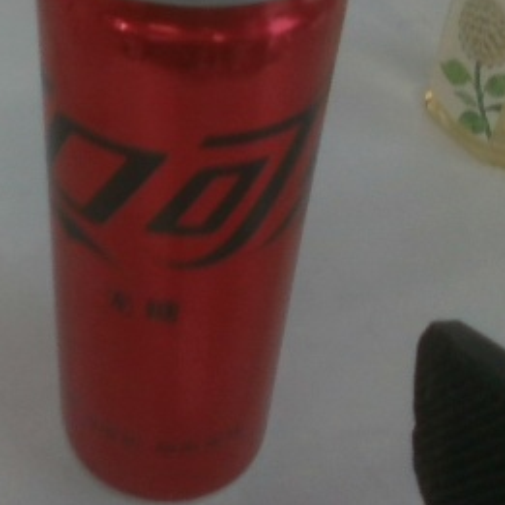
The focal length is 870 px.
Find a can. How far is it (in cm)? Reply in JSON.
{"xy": [186, 175], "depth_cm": 15.9}
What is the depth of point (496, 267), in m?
0.294
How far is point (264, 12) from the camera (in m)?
0.152
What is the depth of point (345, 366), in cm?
26.2
